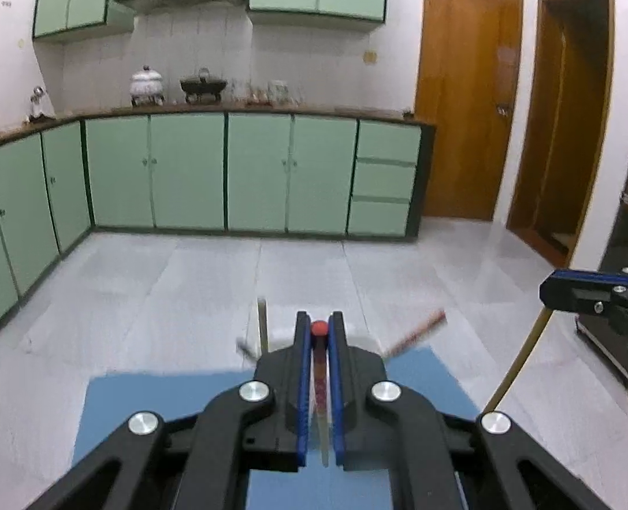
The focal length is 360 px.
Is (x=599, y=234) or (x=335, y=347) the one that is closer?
(x=335, y=347)

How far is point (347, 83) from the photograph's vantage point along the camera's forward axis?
2243mm

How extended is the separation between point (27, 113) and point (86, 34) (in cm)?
67.7

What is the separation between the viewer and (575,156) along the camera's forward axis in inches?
92.85

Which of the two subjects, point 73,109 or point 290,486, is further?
point 73,109

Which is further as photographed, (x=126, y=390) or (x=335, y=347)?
(x=126, y=390)

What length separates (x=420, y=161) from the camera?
6.537 feet

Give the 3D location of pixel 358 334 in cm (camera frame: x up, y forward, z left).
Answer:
(-32.4, 141.3, -18.0)

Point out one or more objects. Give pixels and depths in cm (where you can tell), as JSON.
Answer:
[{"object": "grey tiled floor", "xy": [212, 275], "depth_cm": 173.1}, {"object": "patterned red shaft", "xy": [319, 368]}, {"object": "brown door", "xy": [465, 89], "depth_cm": 230.2}]

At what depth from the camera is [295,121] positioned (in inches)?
72.64

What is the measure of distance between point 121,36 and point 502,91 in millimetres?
2930

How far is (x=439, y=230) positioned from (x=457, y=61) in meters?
1.29

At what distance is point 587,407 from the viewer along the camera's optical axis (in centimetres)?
97.9

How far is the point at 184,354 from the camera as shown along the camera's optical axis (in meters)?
1.21

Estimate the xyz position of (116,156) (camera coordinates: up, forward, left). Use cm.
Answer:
(57.8, 183.6, 118.8)

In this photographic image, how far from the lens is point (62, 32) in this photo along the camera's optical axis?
4.966 ft

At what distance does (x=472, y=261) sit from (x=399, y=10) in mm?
1801

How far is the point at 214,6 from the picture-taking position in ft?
6.26
